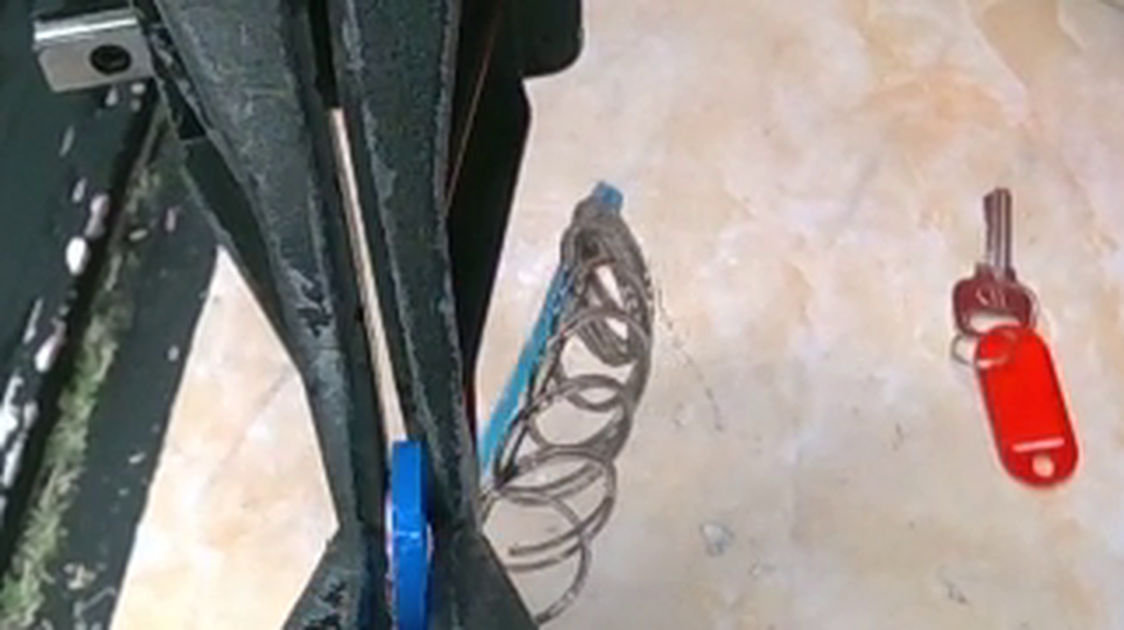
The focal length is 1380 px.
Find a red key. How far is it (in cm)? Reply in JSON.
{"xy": [1020, 383], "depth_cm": 39.6}
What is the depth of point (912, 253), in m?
0.416
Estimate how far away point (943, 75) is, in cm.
43.9
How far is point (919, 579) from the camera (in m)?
0.377
